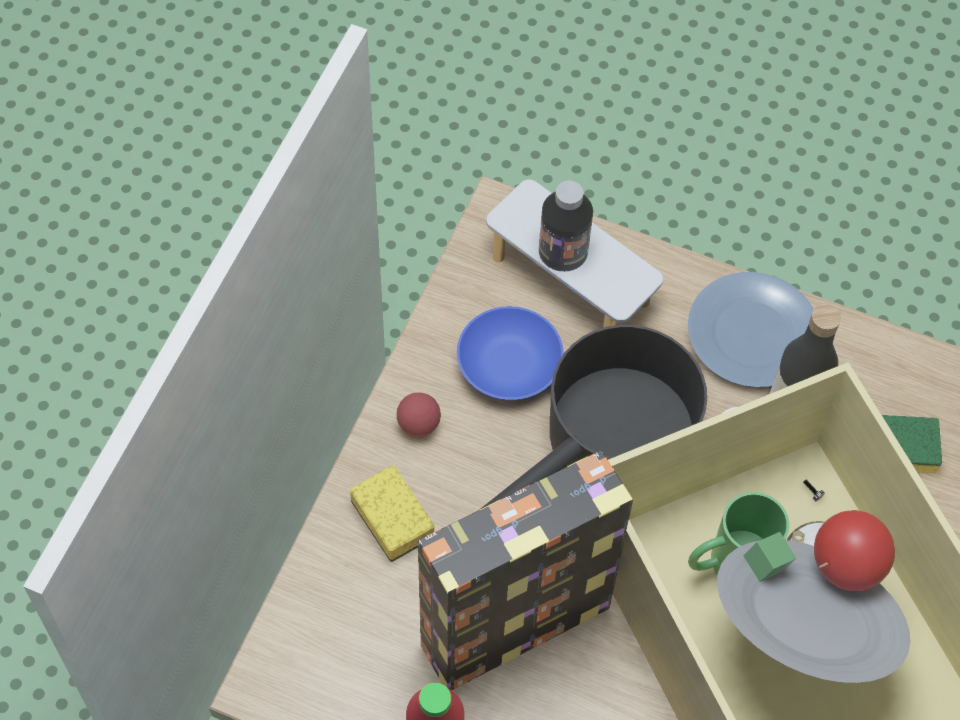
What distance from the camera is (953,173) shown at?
119.99 inches

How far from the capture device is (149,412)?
1890 mm

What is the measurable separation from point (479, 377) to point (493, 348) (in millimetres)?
44

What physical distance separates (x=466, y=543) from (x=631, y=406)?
444mm

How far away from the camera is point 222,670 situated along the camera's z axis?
254.9cm

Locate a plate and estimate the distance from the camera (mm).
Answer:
(814,619), 1849 mm

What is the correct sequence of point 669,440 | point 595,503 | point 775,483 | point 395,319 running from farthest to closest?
1. point 395,319
2. point 775,483
3. point 669,440
4. point 595,503

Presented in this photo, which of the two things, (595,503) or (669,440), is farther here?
(669,440)

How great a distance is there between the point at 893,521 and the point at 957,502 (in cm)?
12.8

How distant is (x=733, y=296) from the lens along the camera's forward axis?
85.54 inches

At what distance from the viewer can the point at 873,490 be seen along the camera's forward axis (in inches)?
78.31

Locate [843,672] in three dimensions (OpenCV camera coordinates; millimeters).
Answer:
(350, 301, 1781)

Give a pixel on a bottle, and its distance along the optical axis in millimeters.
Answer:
(565, 228), 2039 millimeters

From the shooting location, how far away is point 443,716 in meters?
1.784

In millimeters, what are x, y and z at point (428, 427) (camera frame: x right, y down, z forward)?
(-57, 75, 2054)

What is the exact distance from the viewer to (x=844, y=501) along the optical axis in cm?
205.3

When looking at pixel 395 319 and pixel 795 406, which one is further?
pixel 395 319

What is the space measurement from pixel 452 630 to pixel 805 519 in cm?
47.0

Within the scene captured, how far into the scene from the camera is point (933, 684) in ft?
6.403
